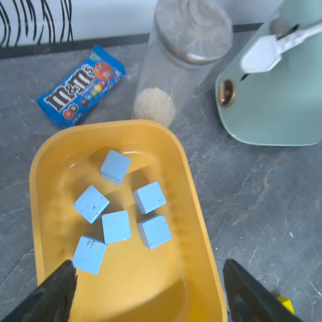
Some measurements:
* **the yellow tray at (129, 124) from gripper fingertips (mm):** 145
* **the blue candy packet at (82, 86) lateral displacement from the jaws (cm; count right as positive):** -9.7
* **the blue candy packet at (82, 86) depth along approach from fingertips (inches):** 8.7
